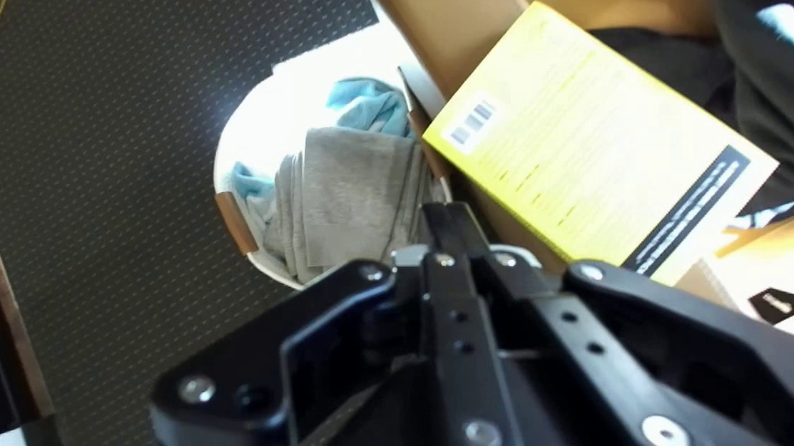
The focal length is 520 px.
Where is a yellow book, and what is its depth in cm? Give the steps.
Position in the image: (625, 176)
Endpoints: (485, 58), (708, 242)
Size in pixels = √((708 − 485)² + (242 − 58)²) = 289 px
Real size ≈ 20.5 cm
Depth = focal length × real size / size in pixels = 520 × 20.5 / 289 = 36.9 cm
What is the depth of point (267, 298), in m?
1.195
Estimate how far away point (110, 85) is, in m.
1.392
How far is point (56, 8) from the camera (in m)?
1.469
